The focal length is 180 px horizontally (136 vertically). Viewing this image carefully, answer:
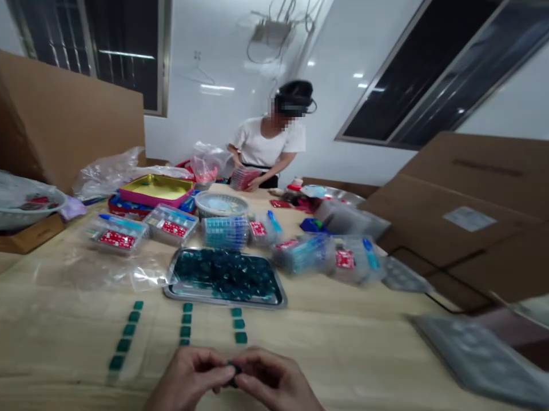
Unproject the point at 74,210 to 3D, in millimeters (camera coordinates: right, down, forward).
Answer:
(-651, 23, 408)

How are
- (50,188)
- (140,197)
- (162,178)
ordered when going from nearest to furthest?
1. (50,188)
2. (140,197)
3. (162,178)

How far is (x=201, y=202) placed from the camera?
2.331 ft

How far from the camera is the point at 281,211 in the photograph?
40.27 inches

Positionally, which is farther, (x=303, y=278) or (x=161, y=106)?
(x=161, y=106)

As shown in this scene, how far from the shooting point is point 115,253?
38.1 centimetres

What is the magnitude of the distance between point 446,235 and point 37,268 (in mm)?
1215

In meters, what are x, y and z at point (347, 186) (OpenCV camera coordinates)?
(0.861, -0.330, 2.822)

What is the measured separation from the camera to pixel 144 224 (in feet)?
1.377

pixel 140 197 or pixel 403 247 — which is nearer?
pixel 140 197

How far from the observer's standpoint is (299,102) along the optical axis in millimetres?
957

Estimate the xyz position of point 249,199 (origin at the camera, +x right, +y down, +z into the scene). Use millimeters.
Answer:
(-146, -48, 1083)

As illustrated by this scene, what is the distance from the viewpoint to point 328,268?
65.4cm

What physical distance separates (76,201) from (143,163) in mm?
605

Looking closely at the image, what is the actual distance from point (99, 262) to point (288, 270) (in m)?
0.544

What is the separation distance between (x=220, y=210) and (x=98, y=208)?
52.1 cm

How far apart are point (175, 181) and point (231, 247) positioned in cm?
47.3

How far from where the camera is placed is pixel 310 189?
116.8 centimetres

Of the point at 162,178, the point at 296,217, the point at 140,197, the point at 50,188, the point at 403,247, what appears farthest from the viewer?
the point at 296,217

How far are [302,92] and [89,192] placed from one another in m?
1.116

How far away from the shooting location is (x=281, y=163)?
4.030 feet

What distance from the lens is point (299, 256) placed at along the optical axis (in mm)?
551
